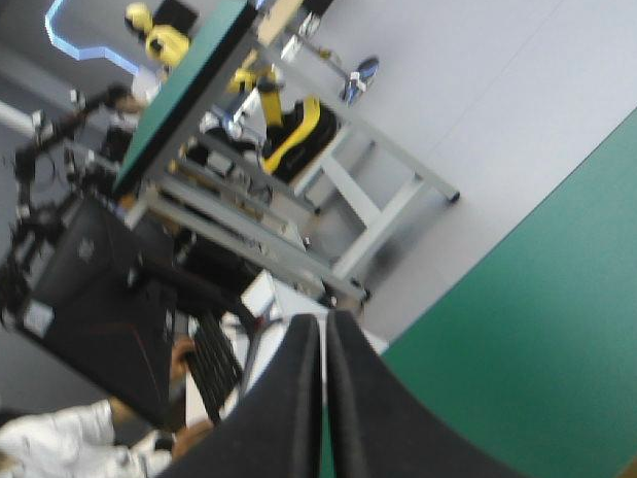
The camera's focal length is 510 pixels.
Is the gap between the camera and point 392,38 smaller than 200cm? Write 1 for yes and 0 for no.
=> 0
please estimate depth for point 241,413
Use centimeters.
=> 7.8cm.
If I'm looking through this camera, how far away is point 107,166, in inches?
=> 75.3in.
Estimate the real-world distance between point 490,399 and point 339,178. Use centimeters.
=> 199.9cm.
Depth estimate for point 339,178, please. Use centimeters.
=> 244.6cm.
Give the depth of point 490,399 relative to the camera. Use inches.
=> 19.6in.
